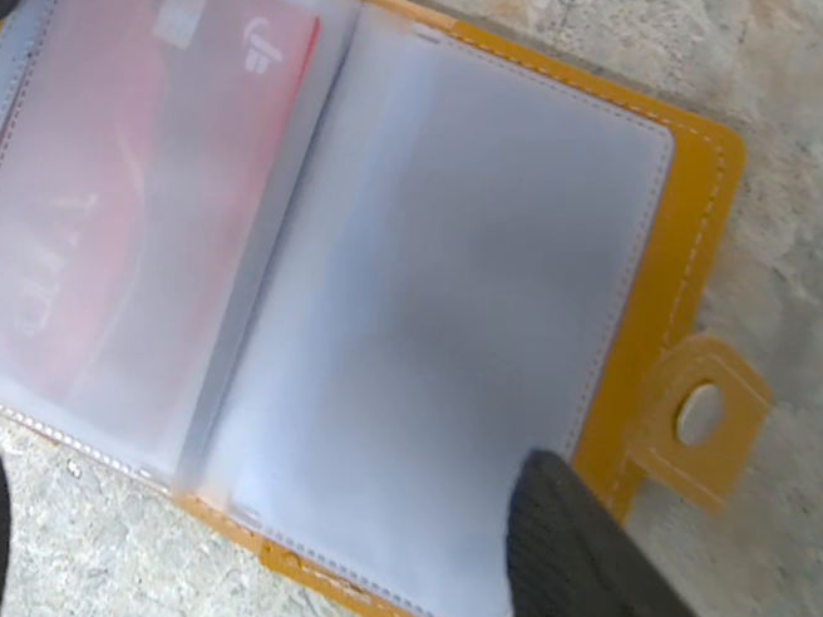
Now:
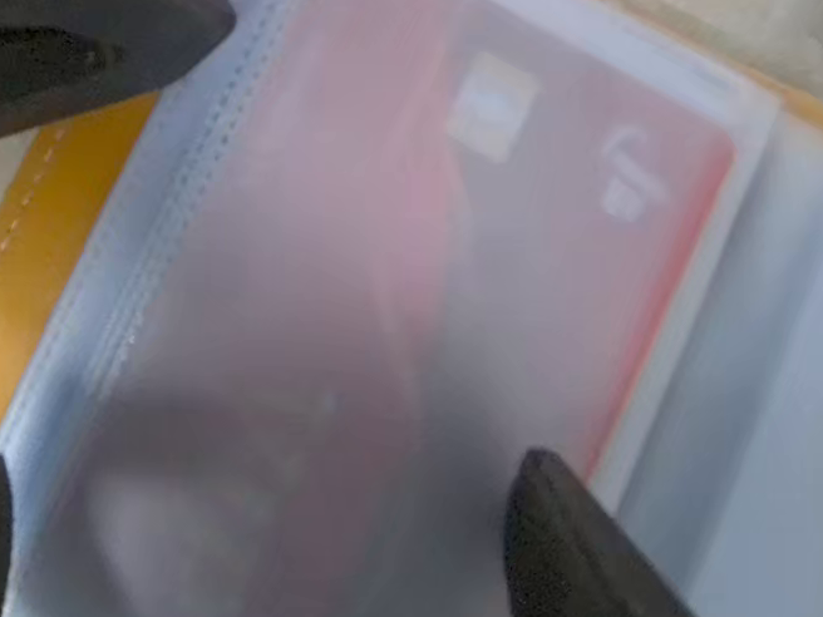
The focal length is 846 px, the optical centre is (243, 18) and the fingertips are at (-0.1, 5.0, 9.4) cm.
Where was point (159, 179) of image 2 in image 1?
[1, 77]
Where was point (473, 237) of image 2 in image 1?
[171, 93]
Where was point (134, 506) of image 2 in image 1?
out of view
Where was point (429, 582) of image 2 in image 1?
[155, 297]
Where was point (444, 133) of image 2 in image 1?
[152, 35]
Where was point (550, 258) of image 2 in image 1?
[216, 101]
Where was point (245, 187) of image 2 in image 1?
[44, 77]
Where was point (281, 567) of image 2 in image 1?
[70, 297]
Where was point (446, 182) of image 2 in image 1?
[154, 63]
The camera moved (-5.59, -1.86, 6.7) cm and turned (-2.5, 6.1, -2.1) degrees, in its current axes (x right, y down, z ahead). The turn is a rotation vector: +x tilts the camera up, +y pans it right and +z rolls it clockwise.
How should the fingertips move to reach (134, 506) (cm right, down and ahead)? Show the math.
Same point in image 1: out of view, so can't triangulate
Estimated depth ≈ 10.1 cm
Right of the camera ≈ -1.3 cm
Down from the camera ≈ 5.4 cm
From the fingertips = (right, down, depth) - fingertips = (-1.3, 5.4, 10.1) - (-0.1, 5.0, 9.4) = (-1.2, 0.4, 0.7) cm
Between the fingers? yes
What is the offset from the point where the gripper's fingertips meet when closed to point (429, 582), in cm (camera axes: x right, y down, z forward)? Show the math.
Same point in image 1: (155, 297)
Lens distortion: small
Without the rotation = (155, 297) rotated by (2.5, -6.1, 2.1) degrees = (55, 256)
Shift in x = 55 - 429 = -374 px
Pixels from centre = 55 - 243 = -188 px
Depth = (focal length · move right - pixels from centre · move ahead) / shift = (846 · (-5.59) - (-188) · 6.7) / (-374) = (-4729.14 - (-1259.6)) / (-374) = -3469.54 / (-374) = 9.3 cm
Right of the camera ≈ 2.1 cm
Down from the camera ≈ 5.8 cm
From the fingertips = (right, down, depth) - fingertips = (2.1, 5.8, 9.3) - (-0.1, 5.0, 9.4) = (2.2, 0.8, -0.1) cm
Between the fingers? maybe
